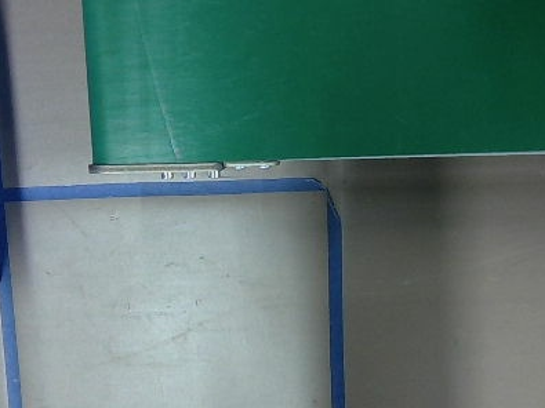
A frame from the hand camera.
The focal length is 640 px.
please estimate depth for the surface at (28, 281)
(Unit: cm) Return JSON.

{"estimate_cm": 46.9}

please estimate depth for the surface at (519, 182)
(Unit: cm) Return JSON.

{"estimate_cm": 45.1}

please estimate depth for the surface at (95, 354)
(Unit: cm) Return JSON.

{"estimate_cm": 47.5}

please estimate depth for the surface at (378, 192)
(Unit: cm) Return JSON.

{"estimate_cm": 45.5}

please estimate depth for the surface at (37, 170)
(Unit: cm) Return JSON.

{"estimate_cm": 45.9}

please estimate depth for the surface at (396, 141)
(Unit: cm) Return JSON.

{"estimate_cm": 38.0}

